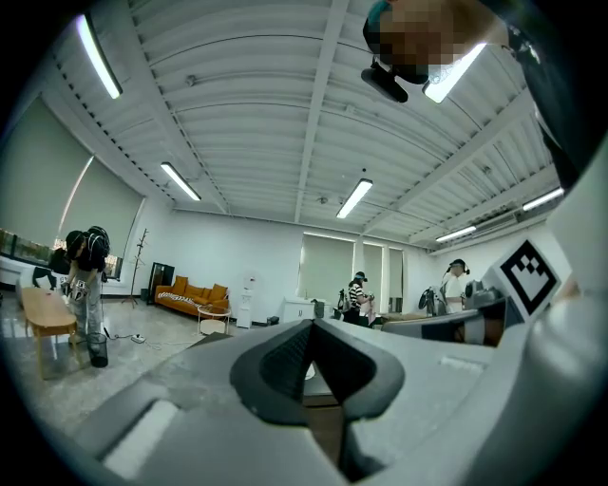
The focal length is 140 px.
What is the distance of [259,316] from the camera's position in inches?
116.34

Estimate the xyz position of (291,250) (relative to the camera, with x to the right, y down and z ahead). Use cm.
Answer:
(-36.5, 9.2, 344.8)

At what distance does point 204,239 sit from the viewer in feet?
10.361

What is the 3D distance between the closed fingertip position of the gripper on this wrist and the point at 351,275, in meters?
3.706

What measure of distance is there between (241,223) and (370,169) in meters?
3.062

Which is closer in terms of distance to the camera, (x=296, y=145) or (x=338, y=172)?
(x=296, y=145)

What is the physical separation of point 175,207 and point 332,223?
4.341m

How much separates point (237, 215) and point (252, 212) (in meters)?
0.382

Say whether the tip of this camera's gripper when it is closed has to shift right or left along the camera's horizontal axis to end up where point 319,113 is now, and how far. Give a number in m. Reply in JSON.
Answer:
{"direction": "right", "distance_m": 0.129}

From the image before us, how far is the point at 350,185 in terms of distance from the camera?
219.1 centimetres

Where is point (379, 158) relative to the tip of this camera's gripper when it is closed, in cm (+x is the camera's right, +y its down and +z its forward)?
(94.5, -119.5, 146.2)

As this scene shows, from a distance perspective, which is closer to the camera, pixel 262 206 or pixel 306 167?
pixel 306 167

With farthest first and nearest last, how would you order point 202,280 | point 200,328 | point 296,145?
point 202,280 > point 200,328 > point 296,145

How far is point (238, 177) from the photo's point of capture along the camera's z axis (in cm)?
224.6

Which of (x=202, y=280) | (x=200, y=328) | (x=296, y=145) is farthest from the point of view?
(x=202, y=280)

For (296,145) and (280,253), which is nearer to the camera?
(296,145)

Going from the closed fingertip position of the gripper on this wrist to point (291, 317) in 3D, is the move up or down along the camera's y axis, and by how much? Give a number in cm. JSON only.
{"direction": "down", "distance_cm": 135.9}

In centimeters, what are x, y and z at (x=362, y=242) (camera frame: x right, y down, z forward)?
(154.2, -10.6, 377.2)

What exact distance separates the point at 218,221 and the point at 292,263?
7.234 feet

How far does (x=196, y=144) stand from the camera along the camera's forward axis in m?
1.482

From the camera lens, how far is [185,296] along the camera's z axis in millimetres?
2518

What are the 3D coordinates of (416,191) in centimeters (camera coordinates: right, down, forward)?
(172.7, -86.6, 183.2)

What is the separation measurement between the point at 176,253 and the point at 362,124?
14.950 ft

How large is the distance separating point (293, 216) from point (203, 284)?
2.714 meters

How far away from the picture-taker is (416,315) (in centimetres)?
232.8

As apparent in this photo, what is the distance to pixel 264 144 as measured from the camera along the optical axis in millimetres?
1581

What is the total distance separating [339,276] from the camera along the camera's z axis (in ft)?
11.503
